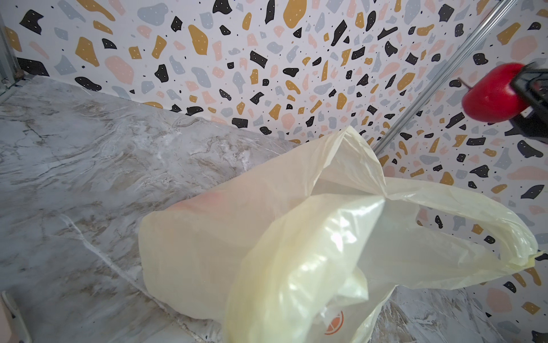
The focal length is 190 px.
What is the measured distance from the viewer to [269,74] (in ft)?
1.892

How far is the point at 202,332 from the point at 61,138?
1.321 ft

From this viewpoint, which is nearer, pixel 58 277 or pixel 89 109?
pixel 58 277

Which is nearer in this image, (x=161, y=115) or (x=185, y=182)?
(x=185, y=182)

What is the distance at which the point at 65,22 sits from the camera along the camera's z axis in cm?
39.4

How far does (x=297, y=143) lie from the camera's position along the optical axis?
0.786 m

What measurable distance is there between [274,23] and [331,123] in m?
0.395

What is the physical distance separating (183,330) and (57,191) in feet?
0.897

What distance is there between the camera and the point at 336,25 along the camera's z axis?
535mm

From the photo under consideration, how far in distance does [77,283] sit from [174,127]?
36.1cm

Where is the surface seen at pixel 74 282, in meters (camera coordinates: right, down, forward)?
(-0.243, 0.120, 0.238)

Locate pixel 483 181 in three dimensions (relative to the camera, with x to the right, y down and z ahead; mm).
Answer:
(691, 9, 626)

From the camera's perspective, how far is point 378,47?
60.5cm

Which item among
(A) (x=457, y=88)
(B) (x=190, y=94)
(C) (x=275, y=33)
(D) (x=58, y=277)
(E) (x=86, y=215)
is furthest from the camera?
(A) (x=457, y=88)

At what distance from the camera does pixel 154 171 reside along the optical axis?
0.388 m

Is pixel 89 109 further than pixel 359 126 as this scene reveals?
No

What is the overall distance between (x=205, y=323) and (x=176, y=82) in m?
0.531

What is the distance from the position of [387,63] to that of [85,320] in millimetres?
904

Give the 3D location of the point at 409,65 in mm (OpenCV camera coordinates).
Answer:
(483, -371, 672)

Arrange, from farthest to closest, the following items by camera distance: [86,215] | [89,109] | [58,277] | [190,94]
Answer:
1. [190,94]
2. [89,109]
3. [86,215]
4. [58,277]

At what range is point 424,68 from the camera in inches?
27.39

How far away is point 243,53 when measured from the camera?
521mm

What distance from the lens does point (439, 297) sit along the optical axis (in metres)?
0.508
